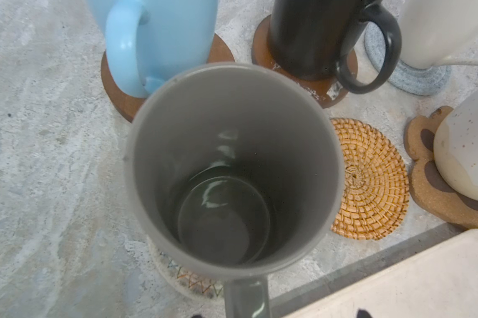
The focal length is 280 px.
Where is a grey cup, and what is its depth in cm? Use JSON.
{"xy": [232, 154], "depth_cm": 18.3}
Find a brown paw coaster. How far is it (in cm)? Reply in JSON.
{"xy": [423, 171], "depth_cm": 26.3}
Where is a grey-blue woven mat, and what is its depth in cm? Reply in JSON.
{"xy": [418, 79], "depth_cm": 30.8}
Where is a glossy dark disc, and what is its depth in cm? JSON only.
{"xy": [318, 87], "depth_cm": 26.6}
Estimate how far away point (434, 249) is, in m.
0.230
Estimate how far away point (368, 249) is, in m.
0.231
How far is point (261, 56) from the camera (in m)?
0.265
